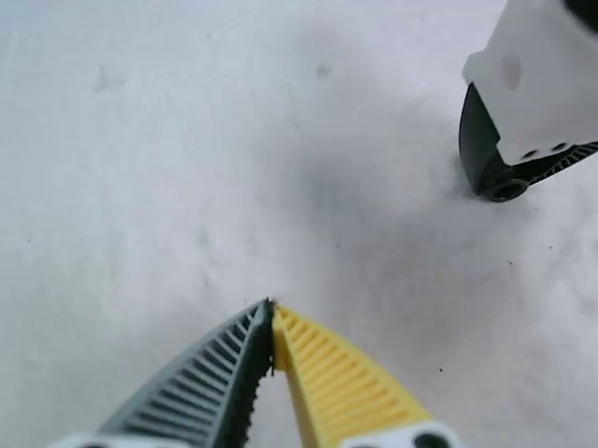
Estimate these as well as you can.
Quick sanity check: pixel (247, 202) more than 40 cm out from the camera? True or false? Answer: false
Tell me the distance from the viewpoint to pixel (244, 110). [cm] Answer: It's about 25.3 cm away.
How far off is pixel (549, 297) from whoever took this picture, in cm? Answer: 17.6 cm.
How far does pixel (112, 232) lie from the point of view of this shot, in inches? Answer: It's about 8.7 in away.
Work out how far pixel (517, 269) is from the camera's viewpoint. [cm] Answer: It's roughly 18.3 cm from the lens.
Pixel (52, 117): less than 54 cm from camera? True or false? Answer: true
